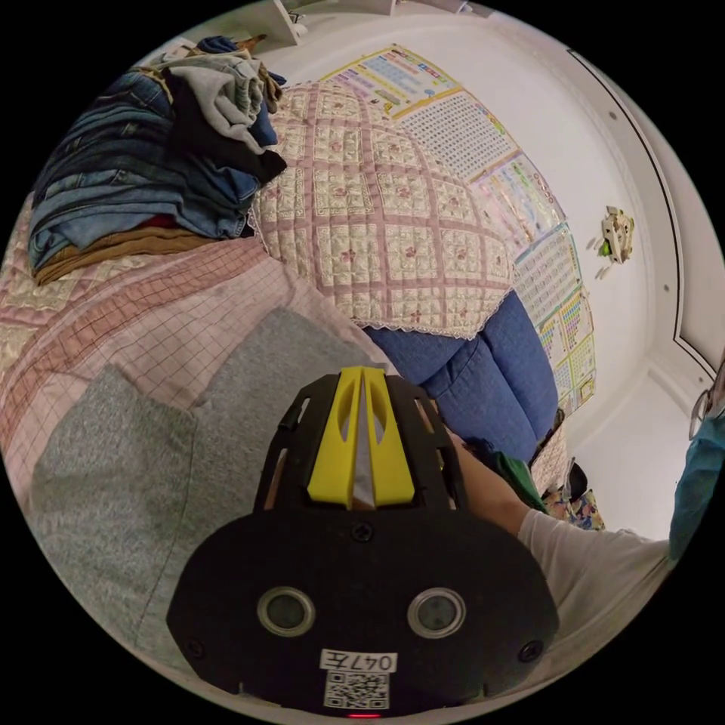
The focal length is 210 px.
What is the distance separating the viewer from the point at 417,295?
4.868ft

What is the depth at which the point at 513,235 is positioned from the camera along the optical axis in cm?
217.7

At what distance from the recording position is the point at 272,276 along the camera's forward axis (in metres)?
1.131

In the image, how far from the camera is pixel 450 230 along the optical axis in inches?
53.96

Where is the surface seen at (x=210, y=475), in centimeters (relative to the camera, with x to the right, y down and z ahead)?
(-36.1, 24.6, 37.7)

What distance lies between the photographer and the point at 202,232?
78.8 centimetres

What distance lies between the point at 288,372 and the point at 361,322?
0.807 m

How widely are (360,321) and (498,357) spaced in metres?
1.550

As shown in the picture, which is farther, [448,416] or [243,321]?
[448,416]

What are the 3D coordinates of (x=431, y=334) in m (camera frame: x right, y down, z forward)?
(0.543, -0.283, 1.671)

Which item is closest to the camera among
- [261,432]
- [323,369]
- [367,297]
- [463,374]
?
[261,432]

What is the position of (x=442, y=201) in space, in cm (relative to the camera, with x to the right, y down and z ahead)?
(60.9, -131.8, 128.6)

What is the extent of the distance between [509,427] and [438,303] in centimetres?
184.4

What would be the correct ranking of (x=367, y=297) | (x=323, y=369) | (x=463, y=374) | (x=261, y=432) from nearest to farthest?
(x=261, y=432) < (x=323, y=369) < (x=367, y=297) < (x=463, y=374)

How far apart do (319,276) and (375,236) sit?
47.3cm

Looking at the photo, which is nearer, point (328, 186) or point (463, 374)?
point (328, 186)

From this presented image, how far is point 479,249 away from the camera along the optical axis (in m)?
1.472

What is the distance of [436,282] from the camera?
1484 millimetres

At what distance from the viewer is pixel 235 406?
1.816ft

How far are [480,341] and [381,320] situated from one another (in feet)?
3.688

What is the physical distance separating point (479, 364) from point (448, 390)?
16.38 inches

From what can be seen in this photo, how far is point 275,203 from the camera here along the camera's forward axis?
41.13 inches

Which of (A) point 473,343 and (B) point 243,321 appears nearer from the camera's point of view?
(B) point 243,321
